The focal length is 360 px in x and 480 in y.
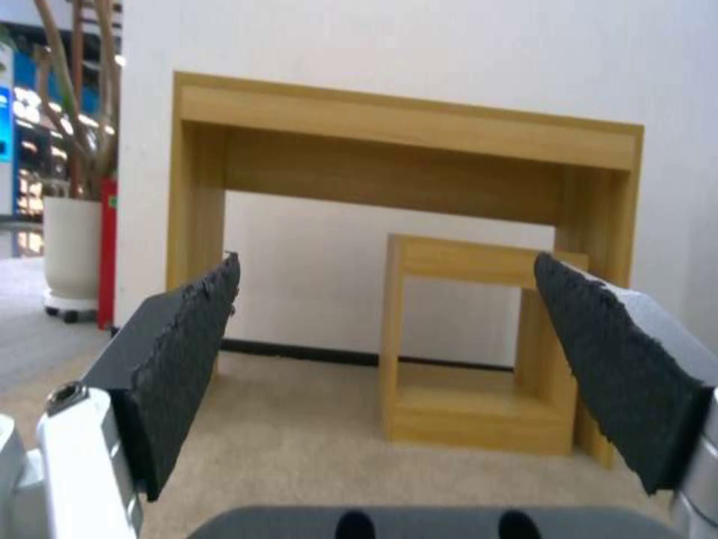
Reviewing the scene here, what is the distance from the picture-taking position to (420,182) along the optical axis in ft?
4.414

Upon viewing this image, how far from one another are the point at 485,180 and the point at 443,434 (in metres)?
0.706

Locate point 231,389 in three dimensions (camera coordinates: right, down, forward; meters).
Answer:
(-0.452, 0.319, 1.282)

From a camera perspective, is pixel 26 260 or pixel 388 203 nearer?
pixel 388 203

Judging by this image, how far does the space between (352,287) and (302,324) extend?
257 millimetres

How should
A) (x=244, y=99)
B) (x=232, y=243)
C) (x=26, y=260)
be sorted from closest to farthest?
(x=244, y=99) < (x=232, y=243) < (x=26, y=260)

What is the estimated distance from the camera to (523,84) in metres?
1.603

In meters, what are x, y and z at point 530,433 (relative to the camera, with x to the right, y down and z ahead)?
(0.511, 0.366, 1.074)

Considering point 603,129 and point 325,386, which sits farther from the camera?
point 325,386

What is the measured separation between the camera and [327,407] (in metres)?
1.222

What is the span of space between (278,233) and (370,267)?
428mm

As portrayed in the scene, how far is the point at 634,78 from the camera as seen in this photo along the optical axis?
63.53 inches

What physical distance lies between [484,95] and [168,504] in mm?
1589

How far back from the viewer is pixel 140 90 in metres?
1.564

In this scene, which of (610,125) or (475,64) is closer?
(610,125)

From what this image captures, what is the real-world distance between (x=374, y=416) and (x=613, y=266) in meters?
0.800

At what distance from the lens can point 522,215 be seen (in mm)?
1365

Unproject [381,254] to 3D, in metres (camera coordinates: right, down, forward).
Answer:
(0.102, -0.049, 1.642)

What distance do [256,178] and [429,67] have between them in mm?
840

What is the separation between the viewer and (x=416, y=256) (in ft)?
3.481

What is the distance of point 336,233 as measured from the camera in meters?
1.635

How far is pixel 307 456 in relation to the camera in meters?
0.960

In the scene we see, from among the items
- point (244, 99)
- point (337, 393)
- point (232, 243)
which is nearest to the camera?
point (244, 99)
